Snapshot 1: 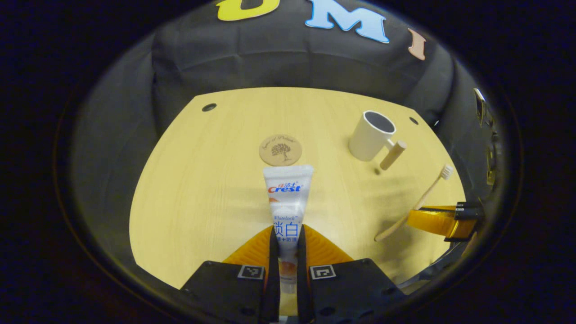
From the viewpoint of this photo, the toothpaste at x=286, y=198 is 123 mm away.
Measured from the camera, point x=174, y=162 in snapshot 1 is 319 mm away.
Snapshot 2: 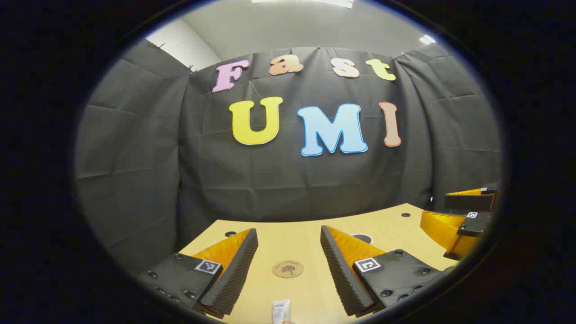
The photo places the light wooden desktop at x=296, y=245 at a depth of 519 mm.
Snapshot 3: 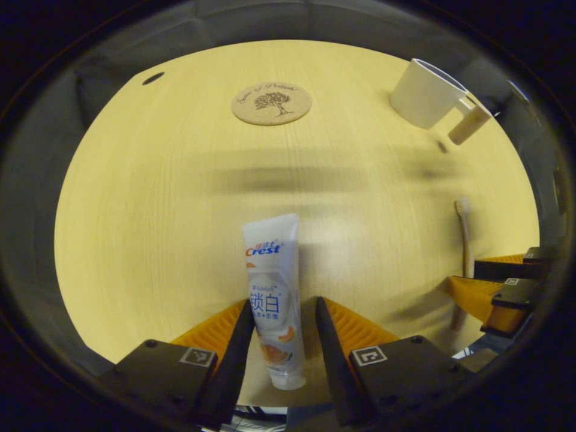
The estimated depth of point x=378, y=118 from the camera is 205 mm.
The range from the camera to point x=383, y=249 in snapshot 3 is 162 mm.
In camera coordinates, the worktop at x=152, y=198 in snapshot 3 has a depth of 175 mm.
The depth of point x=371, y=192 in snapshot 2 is 874 mm.
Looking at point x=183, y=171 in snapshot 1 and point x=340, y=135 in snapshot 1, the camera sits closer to point x=183, y=171 in snapshot 1.
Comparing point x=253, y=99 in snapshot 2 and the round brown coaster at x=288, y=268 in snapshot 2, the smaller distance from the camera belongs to the round brown coaster at x=288, y=268 in snapshot 2.
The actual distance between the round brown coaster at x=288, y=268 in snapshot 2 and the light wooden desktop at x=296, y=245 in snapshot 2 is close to 168 mm.
